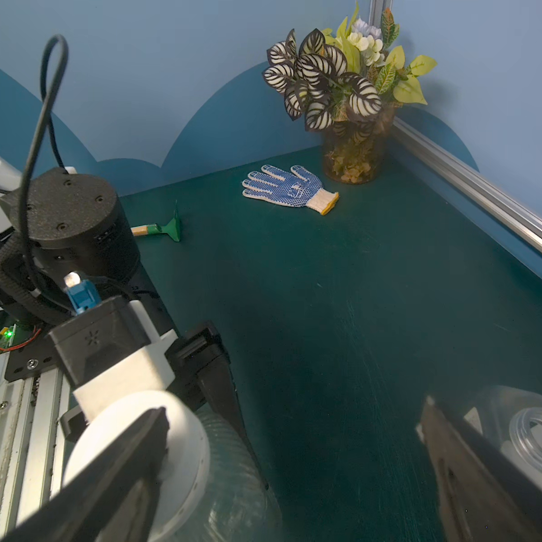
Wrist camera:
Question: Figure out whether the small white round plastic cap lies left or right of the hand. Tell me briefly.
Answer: Left, I think.

